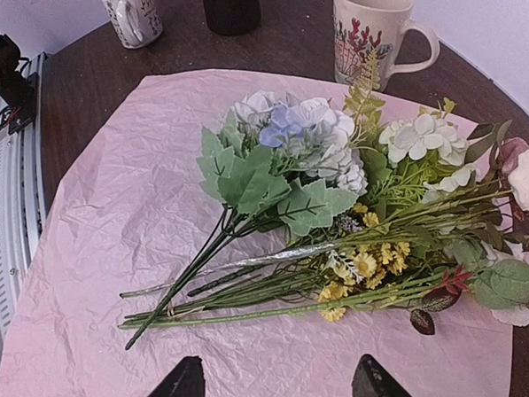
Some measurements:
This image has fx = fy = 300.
Would the right arm have the shorter reach to the mug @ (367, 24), if arms stood at the photo's left and right edges? yes
If the gripper pulled the mug sideways toward itself, which way would the mug slide, right or left, from the camera's view? left
